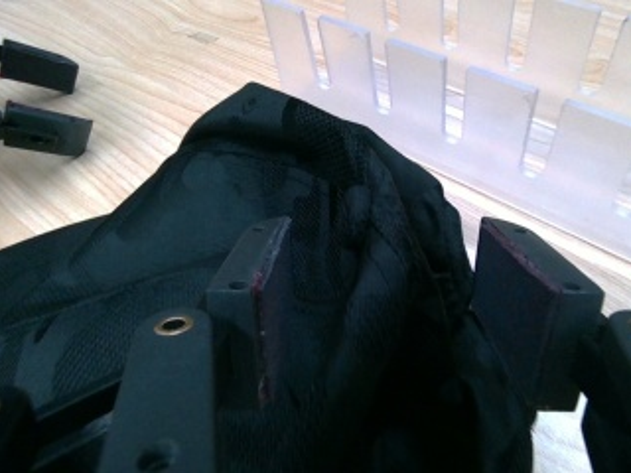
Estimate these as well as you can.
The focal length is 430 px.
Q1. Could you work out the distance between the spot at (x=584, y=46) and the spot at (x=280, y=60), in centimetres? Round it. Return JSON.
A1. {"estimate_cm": 16}

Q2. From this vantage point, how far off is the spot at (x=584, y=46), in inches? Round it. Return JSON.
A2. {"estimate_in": 8}

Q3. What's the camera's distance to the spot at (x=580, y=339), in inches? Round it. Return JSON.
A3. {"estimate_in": 3}

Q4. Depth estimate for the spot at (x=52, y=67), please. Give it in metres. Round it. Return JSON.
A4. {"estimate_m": 0.29}

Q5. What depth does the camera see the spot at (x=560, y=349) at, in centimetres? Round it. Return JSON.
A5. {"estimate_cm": 7}

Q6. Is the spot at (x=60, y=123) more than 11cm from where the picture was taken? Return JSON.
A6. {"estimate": true}

